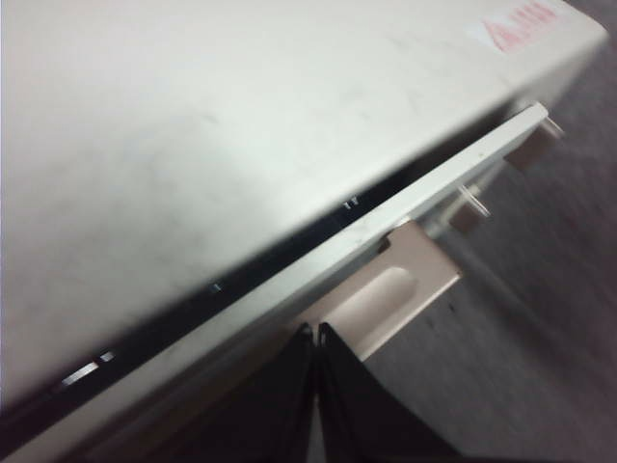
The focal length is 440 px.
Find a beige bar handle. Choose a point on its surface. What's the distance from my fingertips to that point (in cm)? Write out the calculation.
Where the fingertips would meet: at (315, 320), depth ≈ 13.3 cm
Beige bar handle: at (390, 289), depth ≈ 13.5 cm
Forward = object depth - fingertip depth = 13.5 - 13.3 = 0.2 cm
Right of the fingertips ≈ 2.3 cm
Down from the fingertips ≈ -0.9 cm
Straight-line distance = sqrt(forward^2 + right^2 + down^2) = sqrt(0.2^2 + 2.3^2 + (-0.9)^2) = 2.5 cm
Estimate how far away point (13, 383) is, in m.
0.101
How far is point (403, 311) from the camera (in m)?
0.133
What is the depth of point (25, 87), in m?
0.140
